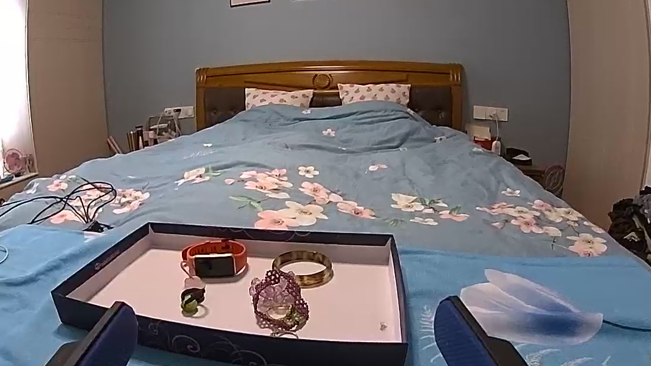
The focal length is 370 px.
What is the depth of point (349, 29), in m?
2.19
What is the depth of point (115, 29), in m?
2.59
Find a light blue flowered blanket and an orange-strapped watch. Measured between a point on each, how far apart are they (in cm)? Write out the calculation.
Light blue flowered blanket: at (453, 180), depth: about 104.5 cm
Orange-strapped watch: at (216, 259), depth: about 36.4 cm
Difference in the image plane: about 60.0 cm
Depth difference = 104.5 - 36.4 = 68.1 cm
Distance = sqrt(difference in the image plane^2 + depth difference^2) = sqrt(60.0^2 + 68.1^2) = 90.8 cm
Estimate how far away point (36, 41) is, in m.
1.98
